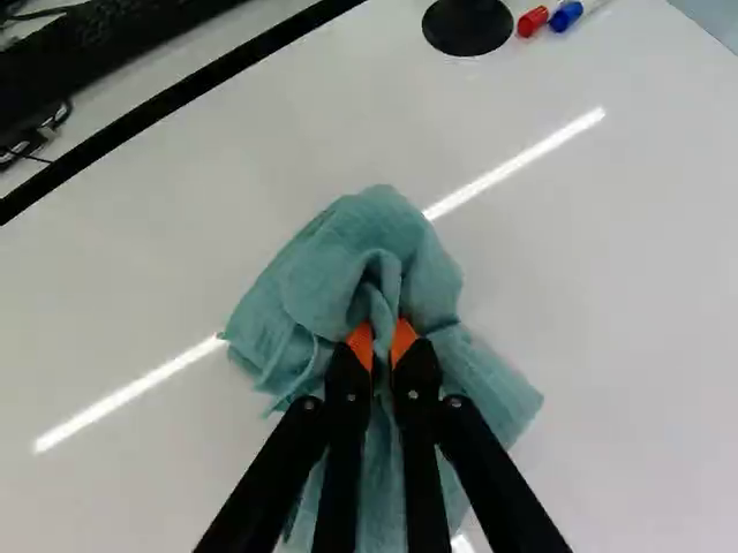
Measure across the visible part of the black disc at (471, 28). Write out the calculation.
Actual size ≈ 9.0 cm
Opposite edges: (422, 28), (513, 28)
Apparent size = 513 - 422 = 91 px
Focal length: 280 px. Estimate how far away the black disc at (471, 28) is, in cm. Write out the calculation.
Depth = focal length × actual size / apparent size = 280 × 9.0 / 91 = 27.7 cm
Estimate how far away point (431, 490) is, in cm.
9.0
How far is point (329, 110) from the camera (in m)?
0.266
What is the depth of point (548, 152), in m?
0.234
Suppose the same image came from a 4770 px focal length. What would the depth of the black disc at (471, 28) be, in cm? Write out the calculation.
Depth = focal length × actual size / apparent size = 4770 × 9.0 / 91 = 471.8 cm
